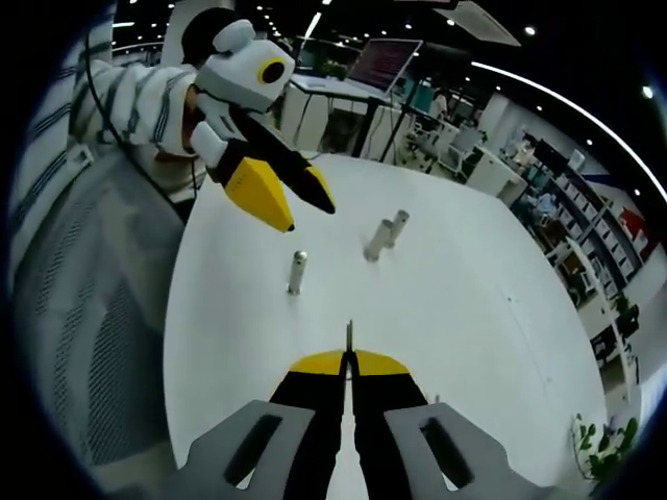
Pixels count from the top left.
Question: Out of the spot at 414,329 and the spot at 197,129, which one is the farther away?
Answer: Of the spot at 414,329 and the spot at 197,129, the more distant from the viewpoint is the spot at 414,329.

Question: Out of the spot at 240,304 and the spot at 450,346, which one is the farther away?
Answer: Of the spot at 240,304 and the spot at 450,346, the more distant from the viewpoint is the spot at 450,346.

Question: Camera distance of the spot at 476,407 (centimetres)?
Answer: The spot at 476,407 sits 20.3 cm from the camera.

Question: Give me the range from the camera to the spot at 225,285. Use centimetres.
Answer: The distance from the camera to the spot at 225,285 is 23.0 cm.

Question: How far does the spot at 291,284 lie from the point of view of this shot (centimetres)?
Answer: The distance from the camera to the spot at 291,284 is 24.1 cm.

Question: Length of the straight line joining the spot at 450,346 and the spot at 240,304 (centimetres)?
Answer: In the real scene, the spot at 450,346 and the spot at 240,304 are separated by 27.5 cm, point to point.

